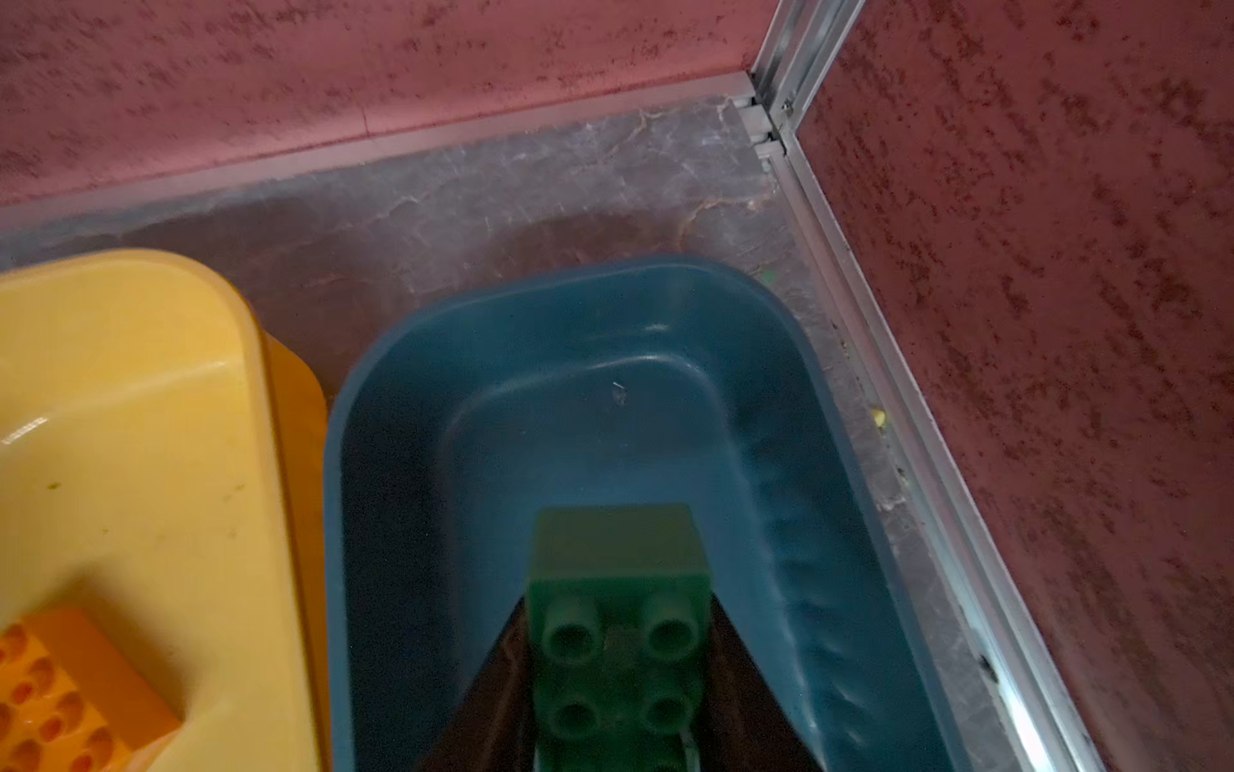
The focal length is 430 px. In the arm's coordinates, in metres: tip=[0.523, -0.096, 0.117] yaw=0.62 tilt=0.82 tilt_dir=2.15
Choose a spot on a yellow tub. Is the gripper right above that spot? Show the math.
Yellow tub: pixel (164, 413)
Spot straight below the gripper: (596, 586)
Error right in the picture ~ -0.188 m
Error up in the picture ~ 0.068 m
Picture right, in the arm's axes = (cos(yaw), sin(yaw)) = (cos(0.62), sin(0.62)) = (0.814, 0.581)
Picture up, in the arm's axes = (-sin(yaw), cos(yaw)) = (-0.581, 0.814)
Move = error right * picture right + error up * picture up = -0.188 * (0.814, 0.581) + 0.068 * (-0.581, 0.814) = (-0.193, -0.054) m
Goal = tip + move = (0.523, -0.096) + (-0.193, -0.054) = (0.330, -0.150) m
Distance to move = sqrt((-0.193)**2 + (-0.054)**2) = 0.200 m
Lined up (within 0.02 m)? 0.200 >= 0.02, so no
